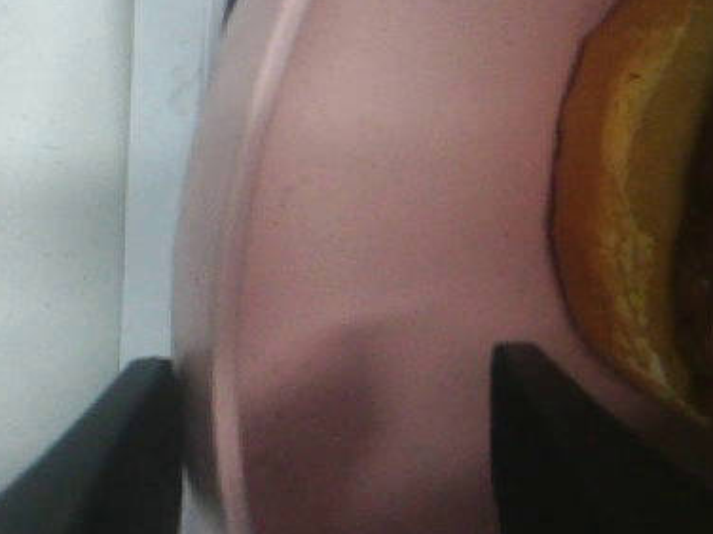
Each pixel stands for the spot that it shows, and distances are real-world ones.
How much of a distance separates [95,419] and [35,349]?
9.7 cm

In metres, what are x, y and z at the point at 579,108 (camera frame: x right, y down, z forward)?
(0.042, -0.030, 0.177)

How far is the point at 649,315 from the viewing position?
0.174 m

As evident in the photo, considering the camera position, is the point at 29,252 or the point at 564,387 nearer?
the point at 564,387

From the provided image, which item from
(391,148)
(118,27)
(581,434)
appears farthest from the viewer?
(118,27)

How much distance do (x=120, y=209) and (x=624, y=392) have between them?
108 millimetres

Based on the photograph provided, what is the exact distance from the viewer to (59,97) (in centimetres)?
17.5

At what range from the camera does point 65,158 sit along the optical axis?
0.585ft

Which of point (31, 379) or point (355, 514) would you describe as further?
point (31, 379)

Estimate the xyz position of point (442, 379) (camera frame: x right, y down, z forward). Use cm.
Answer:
(1.5, 2.0, 16.9)

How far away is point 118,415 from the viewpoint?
0.096m

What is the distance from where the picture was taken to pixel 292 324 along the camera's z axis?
144mm

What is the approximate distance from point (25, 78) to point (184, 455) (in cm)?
8.8

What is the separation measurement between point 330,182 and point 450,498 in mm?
60

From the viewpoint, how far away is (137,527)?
0.090 m

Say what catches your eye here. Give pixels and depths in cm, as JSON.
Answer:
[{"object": "pink plate", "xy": [382, 89], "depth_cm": 14.8}]

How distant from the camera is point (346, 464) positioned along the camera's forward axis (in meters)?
0.154

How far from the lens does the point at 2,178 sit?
17.3cm
